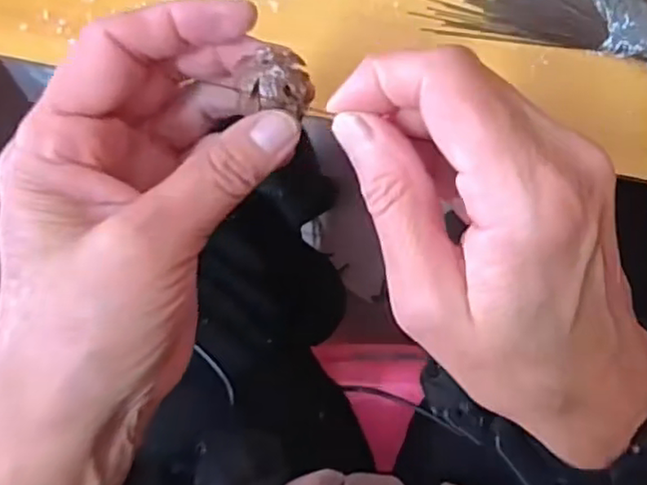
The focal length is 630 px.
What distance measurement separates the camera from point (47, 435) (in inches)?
8.04

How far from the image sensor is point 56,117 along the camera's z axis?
0.20 meters

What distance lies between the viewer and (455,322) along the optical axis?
6.57 inches

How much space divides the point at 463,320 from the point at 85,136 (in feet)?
0.40

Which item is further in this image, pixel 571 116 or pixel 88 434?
pixel 571 116

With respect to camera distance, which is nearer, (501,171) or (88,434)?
(501,171)

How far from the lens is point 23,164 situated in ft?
0.66

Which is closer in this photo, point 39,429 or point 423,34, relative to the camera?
point 39,429

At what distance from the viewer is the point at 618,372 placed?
0.589 ft

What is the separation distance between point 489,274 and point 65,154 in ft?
0.42

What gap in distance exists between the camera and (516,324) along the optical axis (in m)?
0.16

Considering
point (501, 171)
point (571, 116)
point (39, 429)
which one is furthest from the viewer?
point (571, 116)

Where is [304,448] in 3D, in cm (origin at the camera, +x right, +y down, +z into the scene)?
(-0.7, 14.0, 48.1)

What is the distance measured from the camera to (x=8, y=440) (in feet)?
0.67

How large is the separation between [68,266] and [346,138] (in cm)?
8.1

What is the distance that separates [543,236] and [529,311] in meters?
0.02

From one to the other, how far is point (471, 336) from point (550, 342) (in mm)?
21

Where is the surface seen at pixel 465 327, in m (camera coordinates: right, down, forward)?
(0.038, 0.022, 0.166)

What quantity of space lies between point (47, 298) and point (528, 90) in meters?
0.25

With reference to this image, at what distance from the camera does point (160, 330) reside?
0.20 m

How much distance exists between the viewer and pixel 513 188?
0.15m

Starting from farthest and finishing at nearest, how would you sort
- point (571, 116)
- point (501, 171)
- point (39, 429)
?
point (571, 116), point (39, 429), point (501, 171)

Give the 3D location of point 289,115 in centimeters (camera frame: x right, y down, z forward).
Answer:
(-1.0, -4.2, 20.9)
